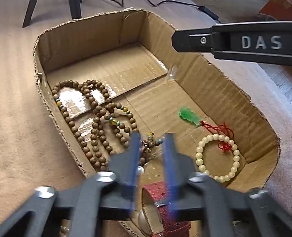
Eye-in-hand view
**Tell me the distance between the camera and the green pendant at (190,115). Measure in millimetres.**
245 mm

**Find the depth of the cardboard box at (91,34). Measure in millimetres.**
236 mm

**does pixel (4,207) sit further than 300 mm away from the lens**
no

